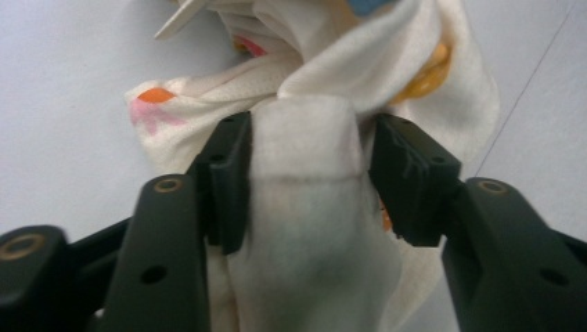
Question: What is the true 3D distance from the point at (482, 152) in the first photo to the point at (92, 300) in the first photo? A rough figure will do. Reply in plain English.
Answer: I get 0.14 m.

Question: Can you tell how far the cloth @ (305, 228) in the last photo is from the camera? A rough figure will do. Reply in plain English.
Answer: Approximately 0.07 m.

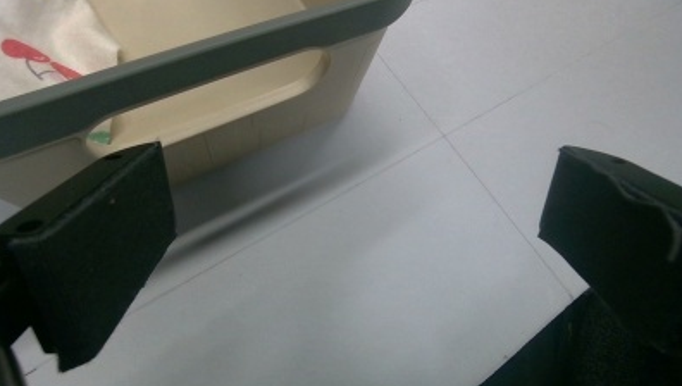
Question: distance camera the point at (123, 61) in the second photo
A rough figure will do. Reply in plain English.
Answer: 0.20 m or so.

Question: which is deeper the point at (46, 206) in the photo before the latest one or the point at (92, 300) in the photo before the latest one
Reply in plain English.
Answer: The point at (46, 206) in the photo before the latest one is the farther one.

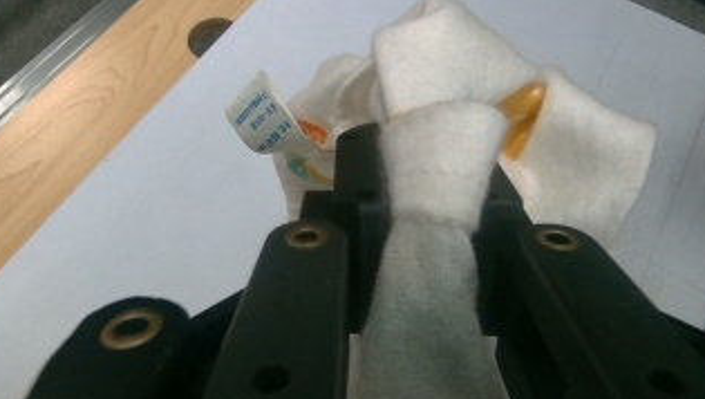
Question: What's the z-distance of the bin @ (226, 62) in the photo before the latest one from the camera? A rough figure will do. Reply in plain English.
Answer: Depth: 0.11 m.

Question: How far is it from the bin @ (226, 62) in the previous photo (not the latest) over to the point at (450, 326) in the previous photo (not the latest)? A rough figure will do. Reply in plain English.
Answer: The distance is about 0.15 m.

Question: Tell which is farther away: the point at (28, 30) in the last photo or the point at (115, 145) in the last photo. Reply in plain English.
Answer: The point at (28, 30) in the last photo is further away.

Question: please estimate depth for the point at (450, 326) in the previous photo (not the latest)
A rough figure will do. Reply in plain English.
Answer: Its depth is about 0.17 m.

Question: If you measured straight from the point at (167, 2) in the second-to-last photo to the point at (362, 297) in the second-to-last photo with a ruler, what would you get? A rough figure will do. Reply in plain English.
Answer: They're about 0.20 m apart.

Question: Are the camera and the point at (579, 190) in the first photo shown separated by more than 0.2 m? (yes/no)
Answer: no

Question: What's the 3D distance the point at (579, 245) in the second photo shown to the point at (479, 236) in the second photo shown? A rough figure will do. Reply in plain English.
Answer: Close to 0.12 m.

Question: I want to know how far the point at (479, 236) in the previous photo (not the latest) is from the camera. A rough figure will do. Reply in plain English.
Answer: I'd say 0.19 m.

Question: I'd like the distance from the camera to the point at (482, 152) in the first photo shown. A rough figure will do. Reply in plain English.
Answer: About 0.12 m.

